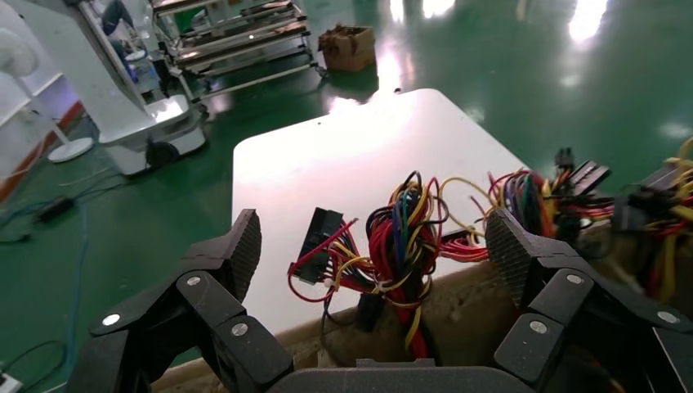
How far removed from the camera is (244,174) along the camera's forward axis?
32.73 inches

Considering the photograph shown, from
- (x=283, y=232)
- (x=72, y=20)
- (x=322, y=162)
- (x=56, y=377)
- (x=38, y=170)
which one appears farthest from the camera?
(x=38, y=170)

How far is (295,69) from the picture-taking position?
2.974m

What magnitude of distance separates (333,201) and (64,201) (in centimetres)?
225.6

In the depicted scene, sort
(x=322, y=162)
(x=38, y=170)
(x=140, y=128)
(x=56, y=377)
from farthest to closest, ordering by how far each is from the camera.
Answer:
(x=38, y=170) > (x=140, y=128) > (x=56, y=377) > (x=322, y=162)

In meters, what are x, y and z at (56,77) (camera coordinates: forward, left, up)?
(3.387, 2.807, 1.173)

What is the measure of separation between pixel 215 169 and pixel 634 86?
8.288ft

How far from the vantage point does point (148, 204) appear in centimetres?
205.9

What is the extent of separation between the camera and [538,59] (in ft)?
8.197

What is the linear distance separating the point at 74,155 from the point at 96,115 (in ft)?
3.115

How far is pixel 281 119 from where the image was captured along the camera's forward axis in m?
2.533

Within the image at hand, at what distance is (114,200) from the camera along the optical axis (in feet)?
7.079

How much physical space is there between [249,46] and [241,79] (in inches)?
25.04

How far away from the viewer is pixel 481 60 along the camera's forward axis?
2644 mm

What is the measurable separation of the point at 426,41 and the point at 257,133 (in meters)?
1.766

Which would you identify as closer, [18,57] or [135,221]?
[135,221]

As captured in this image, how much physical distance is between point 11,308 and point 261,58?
273.5 centimetres

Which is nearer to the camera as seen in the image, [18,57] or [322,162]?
[322,162]

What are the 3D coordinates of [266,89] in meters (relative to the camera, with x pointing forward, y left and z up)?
(2.995, 0.694, 0.926)

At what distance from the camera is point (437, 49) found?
9.777 feet

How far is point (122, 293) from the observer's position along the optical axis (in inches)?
61.69

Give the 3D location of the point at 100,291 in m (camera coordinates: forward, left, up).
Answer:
(1.604, 1.128, -0.414)
